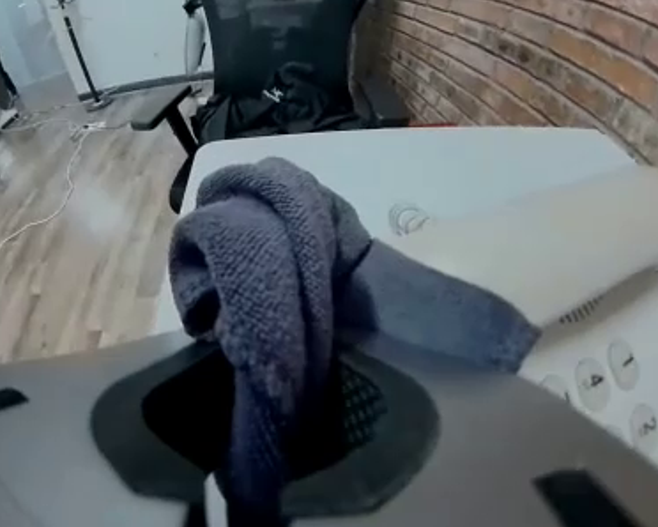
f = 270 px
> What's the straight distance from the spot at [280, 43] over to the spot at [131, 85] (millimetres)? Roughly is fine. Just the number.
2476
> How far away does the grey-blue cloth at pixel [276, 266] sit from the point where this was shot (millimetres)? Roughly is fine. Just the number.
73
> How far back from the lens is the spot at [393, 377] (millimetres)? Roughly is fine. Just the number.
78
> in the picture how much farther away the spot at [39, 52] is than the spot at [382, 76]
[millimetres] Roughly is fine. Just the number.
210
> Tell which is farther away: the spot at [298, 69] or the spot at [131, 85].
spot at [131, 85]
